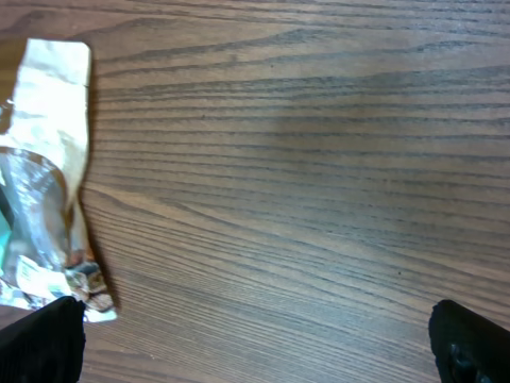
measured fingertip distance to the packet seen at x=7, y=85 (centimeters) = 23.9
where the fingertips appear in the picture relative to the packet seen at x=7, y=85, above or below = below
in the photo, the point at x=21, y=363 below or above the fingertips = below
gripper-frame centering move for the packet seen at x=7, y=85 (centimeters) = left: 17.2 and up: 4.0
